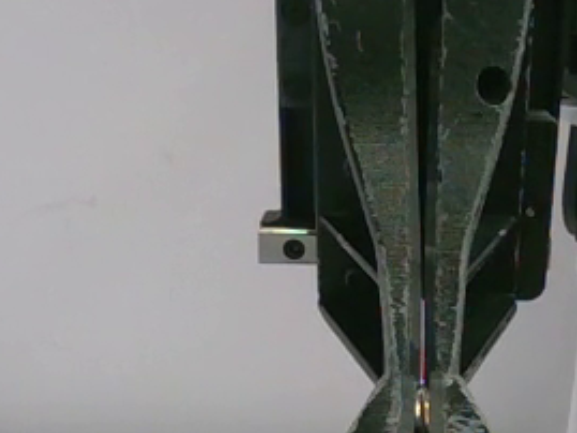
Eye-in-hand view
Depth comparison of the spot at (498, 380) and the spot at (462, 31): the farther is the spot at (498, 380).
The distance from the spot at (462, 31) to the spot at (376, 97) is 1.0 in.
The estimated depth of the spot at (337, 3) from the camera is 8.3 in.
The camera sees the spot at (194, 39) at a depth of 33.5 in.
